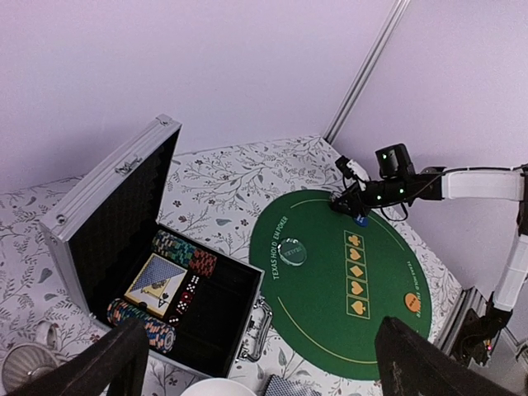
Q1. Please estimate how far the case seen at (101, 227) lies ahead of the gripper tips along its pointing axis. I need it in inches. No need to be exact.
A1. Approx. 7in.

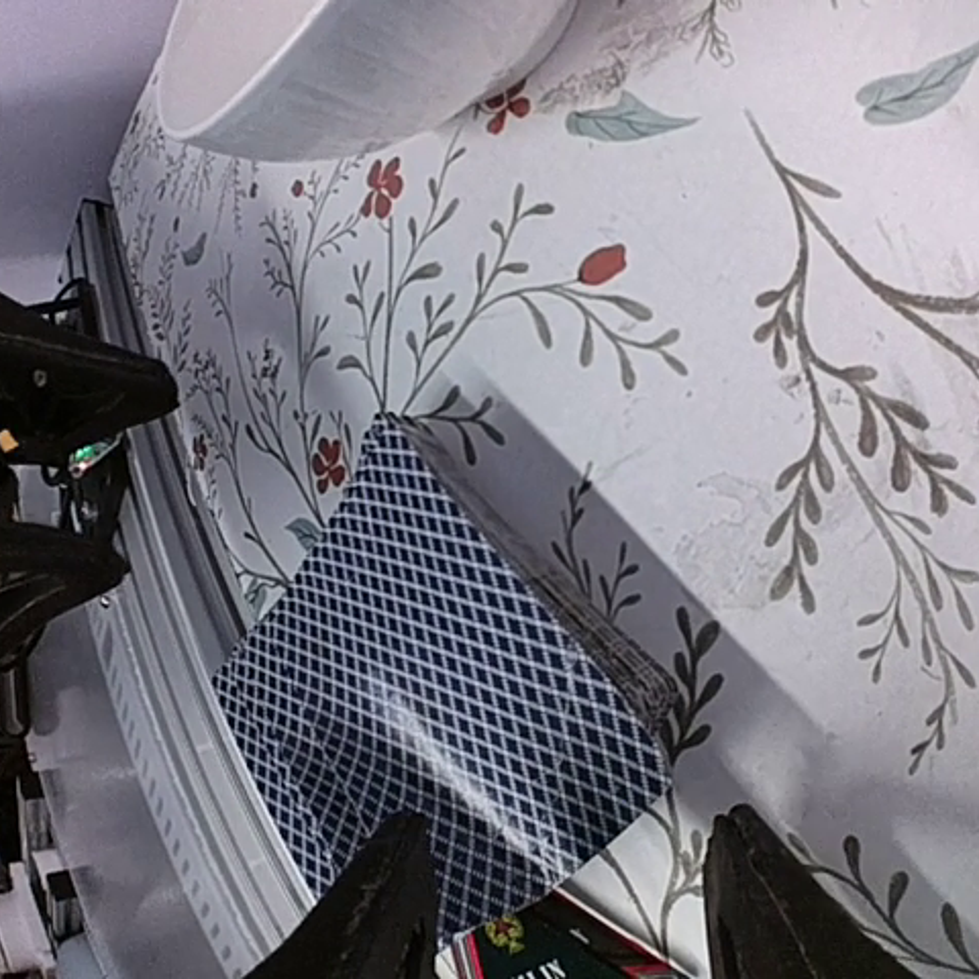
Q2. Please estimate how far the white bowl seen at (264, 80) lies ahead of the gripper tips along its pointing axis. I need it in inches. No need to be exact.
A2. Approx. 2in.

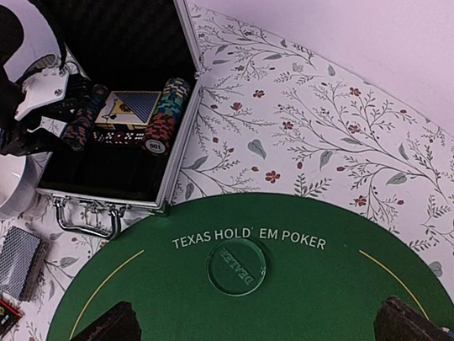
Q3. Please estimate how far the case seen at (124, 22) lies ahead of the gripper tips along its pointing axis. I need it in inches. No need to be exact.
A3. Approx. 12in.

